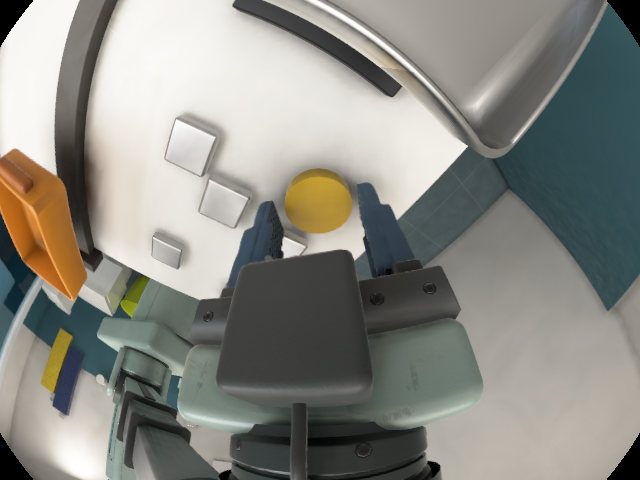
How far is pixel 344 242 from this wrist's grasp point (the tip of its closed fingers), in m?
0.054

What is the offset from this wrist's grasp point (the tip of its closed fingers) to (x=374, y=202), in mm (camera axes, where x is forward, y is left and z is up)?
(-33, -32, -1)

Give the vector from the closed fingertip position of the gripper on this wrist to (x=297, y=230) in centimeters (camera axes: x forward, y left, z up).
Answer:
(3.2, 1.8, -1.4)

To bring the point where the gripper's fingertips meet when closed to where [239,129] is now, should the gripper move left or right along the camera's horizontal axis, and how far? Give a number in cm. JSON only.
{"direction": "left", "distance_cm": 5.2}

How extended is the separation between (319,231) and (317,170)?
1.84 inches

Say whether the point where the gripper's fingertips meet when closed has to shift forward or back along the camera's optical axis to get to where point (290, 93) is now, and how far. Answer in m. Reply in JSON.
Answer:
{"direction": "back", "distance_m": 0.040}

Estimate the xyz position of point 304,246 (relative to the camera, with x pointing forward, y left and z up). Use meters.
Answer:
(0.187, 0.013, -0.005)

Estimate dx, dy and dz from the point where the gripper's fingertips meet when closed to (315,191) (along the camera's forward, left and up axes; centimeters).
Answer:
(-0.8, 0.2, 1.0)

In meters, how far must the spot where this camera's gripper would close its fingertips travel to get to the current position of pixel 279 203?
0.033

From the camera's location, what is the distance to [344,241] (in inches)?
7.80

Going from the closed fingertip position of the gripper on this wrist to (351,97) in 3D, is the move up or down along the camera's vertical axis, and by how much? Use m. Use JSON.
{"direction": "up", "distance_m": 0.066}

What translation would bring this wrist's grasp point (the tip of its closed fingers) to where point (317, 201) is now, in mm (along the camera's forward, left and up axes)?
(-3, 0, 4)

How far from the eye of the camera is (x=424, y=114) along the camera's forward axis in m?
0.124

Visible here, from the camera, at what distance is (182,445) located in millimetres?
129

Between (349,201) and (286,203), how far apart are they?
0.144 ft

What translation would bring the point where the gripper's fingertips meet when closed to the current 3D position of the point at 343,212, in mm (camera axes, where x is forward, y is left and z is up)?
(4, -18, -3)

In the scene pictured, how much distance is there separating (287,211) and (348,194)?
45 millimetres

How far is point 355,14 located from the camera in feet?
0.115

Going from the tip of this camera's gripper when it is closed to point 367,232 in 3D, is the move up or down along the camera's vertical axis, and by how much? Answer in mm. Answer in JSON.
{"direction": "down", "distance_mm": 19}

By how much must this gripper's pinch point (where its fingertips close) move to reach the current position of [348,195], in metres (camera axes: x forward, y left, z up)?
(-0.005, -0.021, 0.008)
